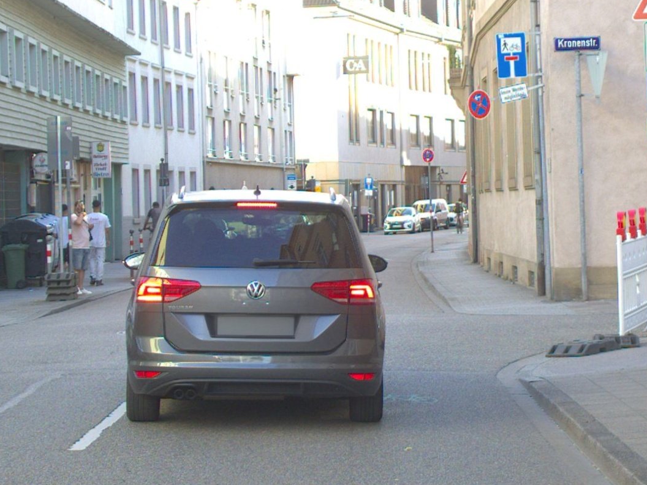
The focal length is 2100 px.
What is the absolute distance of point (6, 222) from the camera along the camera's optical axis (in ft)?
144

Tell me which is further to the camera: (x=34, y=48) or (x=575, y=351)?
(x=34, y=48)

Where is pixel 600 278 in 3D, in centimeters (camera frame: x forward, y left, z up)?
(2951, -390, -51)

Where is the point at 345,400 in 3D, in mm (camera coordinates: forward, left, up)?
(13738, -147, -1030)

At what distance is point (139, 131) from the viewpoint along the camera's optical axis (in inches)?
2518

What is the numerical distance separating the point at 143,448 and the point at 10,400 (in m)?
3.28

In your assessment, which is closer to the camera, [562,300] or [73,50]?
[562,300]

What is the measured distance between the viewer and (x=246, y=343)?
44.8 ft

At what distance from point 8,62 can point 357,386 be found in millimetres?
30021

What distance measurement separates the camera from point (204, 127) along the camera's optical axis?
77523 mm

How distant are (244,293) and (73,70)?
1511 inches

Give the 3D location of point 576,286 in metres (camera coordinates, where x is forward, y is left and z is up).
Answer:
(29.55, -3.57, -0.61)

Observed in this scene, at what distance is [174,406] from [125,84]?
47840 millimetres

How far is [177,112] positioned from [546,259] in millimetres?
40846

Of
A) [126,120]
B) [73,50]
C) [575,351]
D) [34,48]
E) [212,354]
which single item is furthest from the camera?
[126,120]

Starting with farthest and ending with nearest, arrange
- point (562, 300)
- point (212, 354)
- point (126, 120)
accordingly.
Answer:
point (126, 120)
point (562, 300)
point (212, 354)

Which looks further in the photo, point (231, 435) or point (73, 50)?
point (73, 50)

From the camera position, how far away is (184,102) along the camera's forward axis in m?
73.6

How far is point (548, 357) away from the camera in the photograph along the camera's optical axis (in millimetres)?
20534

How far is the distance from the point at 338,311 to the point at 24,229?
31.4 metres

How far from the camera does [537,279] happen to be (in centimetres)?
3496

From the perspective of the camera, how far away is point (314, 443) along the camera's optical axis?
13594mm

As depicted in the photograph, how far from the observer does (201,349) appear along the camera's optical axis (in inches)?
537
